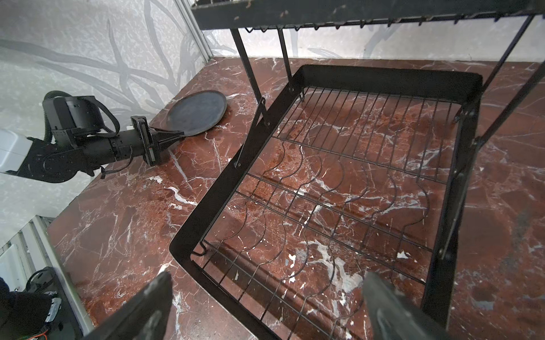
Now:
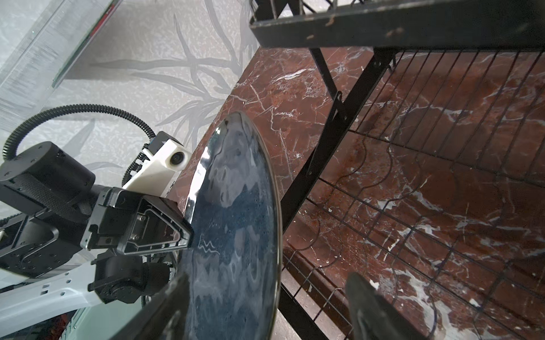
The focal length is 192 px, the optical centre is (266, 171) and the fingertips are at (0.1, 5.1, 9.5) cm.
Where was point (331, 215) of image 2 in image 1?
[257, 206]
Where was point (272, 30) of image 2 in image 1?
[209, 11]
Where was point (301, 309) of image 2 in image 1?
[225, 293]
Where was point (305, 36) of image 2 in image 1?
[233, 18]
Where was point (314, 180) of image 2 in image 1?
[243, 173]
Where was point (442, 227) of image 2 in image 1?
[336, 203]
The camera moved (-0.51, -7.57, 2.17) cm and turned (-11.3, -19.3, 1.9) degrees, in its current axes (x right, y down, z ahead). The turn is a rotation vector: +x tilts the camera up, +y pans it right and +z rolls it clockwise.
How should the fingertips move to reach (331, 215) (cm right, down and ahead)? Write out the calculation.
In image 1: (257, 206)
Lens distortion: small
Without the rotation = (257, 206) rotated by (11.3, 19.3, -1.9) degrees = (324, 167)
Parallax in y = 167 − 215 = -48 px
Pixels from centre = 167 − 171 = -4 px
Depth = (focal length × move down − pixels from centre × move ahead) ÷ parallax = (192 × (-7.57) − (-4) × 2.17) ÷ (-48) = (-1453.44 − (-8.68)) ÷ (-48) = -1444.76 ÷ (-48) = 30.1 cm
Right of the camera ≈ 10.2 cm
Down from the camera ≈ 6.4 cm
Offset = (right, down, depth) − fingertips = (10.2, 6.4, 30.1) − (0.1, 5.1, 9.5) = (10.1, 1.3, 20.6) cm
If I closed now, would that point be between the fingertips? no
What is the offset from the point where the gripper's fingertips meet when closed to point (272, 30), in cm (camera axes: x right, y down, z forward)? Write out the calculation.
In image 1: (209, 11)
Lens distortion: small, but non-square pixels can throw off triangulation
Depth ≈ 12.9 cm
Right of the camera ≈ 0.4 cm
Down from the camera ≈ -8.9 cm
Offset = (right, down, depth) − fingertips = (0.4, -8.9, 12.9) − (0.1, 5.1, 9.5) = (0.3, -14.0, 3.4) cm
If I closed now, would that point be between the fingertips? no
